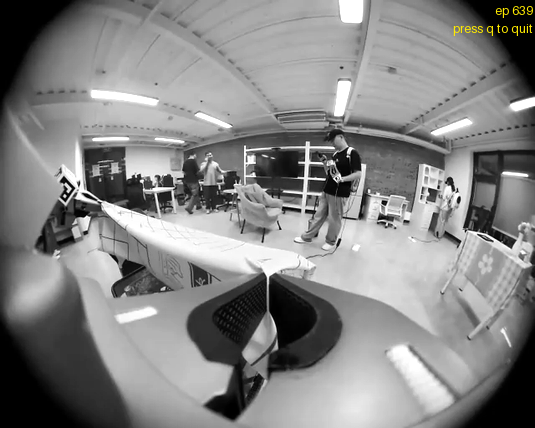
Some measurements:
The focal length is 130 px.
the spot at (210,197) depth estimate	3.36 metres
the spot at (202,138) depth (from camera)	4.74 metres
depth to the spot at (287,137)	3.70 metres
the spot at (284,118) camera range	2.94 metres
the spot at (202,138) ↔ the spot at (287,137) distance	3.81 metres
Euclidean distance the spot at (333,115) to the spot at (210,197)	4.04 metres
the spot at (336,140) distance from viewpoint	1.33 metres
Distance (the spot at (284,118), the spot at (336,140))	2.33 metres
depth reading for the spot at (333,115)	2.67 metres
